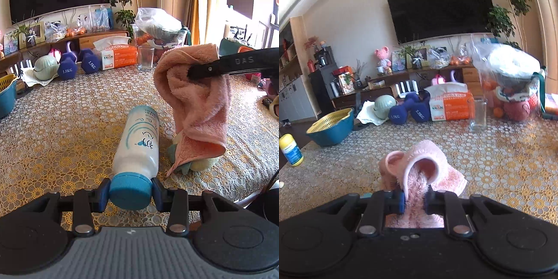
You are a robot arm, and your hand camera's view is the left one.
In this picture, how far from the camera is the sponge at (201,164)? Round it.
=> 0.21 meters.
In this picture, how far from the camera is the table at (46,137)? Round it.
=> 0.27 meters.
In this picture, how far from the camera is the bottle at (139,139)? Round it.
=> 0.16 meters.
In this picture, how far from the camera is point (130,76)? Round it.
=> 0.46 meters.
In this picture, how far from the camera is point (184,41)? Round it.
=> 0.55 meters.
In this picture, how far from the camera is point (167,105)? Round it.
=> 0.35 meters.
